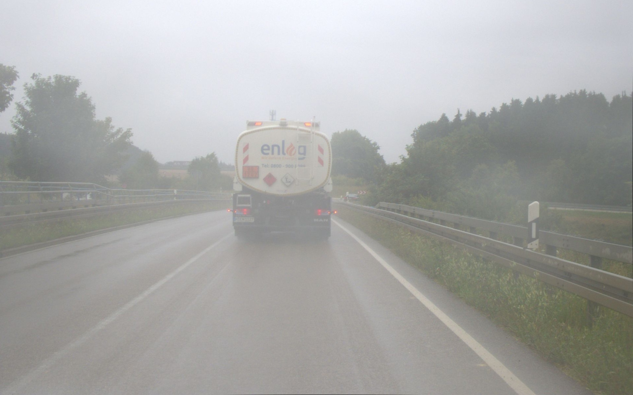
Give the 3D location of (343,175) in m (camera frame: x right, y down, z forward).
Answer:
(0.70, -0.44, 27.50)

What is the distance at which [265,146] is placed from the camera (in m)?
27.4

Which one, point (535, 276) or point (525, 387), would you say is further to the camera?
point (535, 276)

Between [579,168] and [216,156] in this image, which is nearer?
[579,168]

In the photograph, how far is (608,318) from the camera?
11.2m

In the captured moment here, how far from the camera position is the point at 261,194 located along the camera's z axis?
89.6 ft

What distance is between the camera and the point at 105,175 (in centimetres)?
7144

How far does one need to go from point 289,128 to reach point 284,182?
1314 millimetres

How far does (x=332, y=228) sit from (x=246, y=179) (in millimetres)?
2398

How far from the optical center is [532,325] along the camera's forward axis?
11.0 metres

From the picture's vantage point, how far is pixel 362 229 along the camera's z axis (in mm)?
27357

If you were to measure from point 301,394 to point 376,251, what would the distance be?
19409 mm

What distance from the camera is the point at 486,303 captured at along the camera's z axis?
13.4 m

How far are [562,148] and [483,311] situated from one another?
211 cm

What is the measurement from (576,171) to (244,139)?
14.8 m

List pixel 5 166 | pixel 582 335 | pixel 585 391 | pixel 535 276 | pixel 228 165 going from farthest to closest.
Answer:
pixel 5 166 → pixel 228 165 → pixel 535 276 → pixel 582 335 → pixel 585 391

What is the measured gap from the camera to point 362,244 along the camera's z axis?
27.4m

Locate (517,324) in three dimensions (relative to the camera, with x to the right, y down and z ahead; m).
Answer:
(2.09, 1.34, 11.62)

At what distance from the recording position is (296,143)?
27328mm

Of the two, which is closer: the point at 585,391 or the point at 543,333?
the point at 585,391

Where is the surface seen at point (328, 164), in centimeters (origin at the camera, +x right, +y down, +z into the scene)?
(34, -71, 2751)

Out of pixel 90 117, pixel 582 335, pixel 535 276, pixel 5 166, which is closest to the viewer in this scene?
pixel 582 335

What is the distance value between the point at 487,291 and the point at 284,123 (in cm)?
1368
